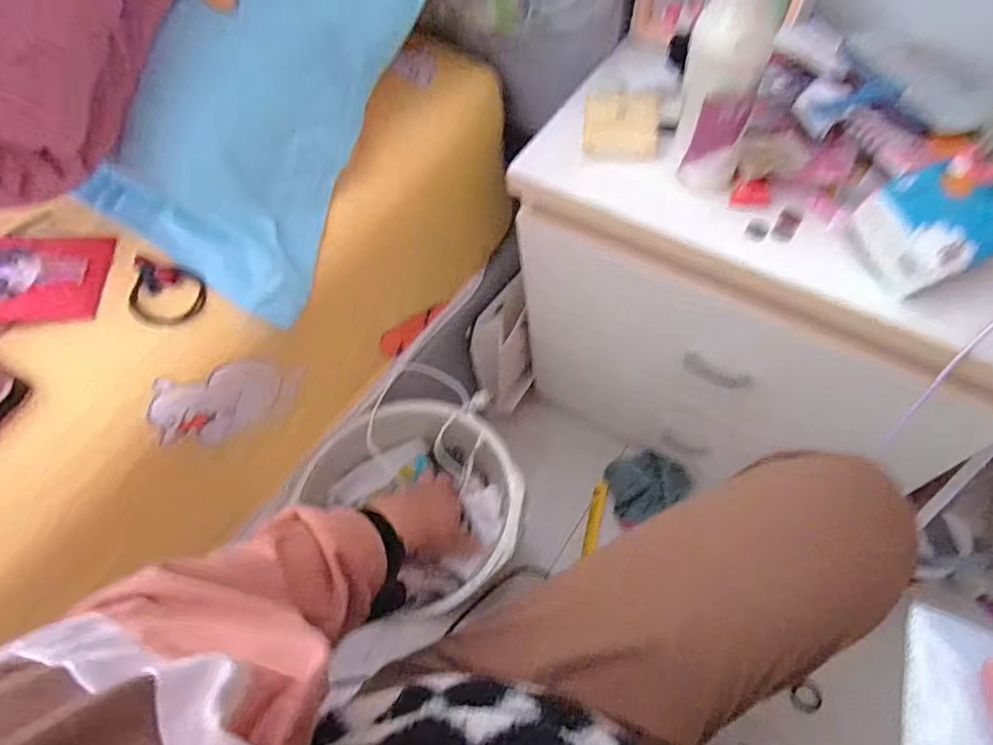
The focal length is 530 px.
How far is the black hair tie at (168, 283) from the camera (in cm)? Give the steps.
Opposite edges: (128, 292), (208, 292)
Physical size ≈ 6.5 cm
Apparent size = 208 - 128 = 80 px
Distance from the camera = focal length × physical size / apparent size = 530 × 6.5 / 80 = 43.1 cm
